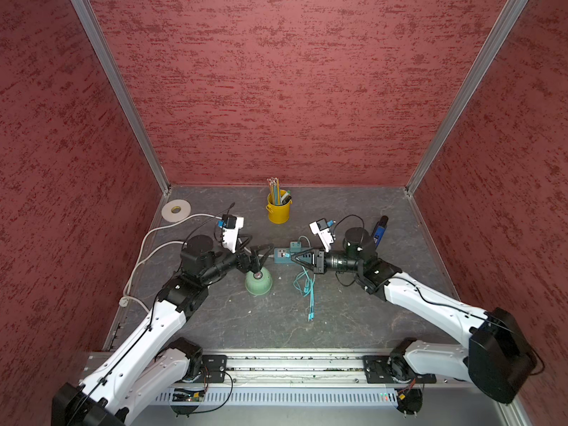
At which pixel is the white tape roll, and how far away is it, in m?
(170, 213), 1.120 m
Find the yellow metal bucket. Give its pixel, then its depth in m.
(279, 214), 1.061 m
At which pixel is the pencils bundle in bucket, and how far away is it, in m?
(275, 200), 1.042 m
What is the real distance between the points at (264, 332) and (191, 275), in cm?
38.7
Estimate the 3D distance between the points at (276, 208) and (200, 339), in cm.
52.6
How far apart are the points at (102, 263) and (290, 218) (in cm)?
69.8
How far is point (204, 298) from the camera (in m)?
0.58
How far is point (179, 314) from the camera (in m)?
0.51
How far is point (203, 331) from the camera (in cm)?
82.5
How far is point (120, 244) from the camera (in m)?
0.92
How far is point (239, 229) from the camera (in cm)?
63.7
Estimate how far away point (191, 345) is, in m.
0.69
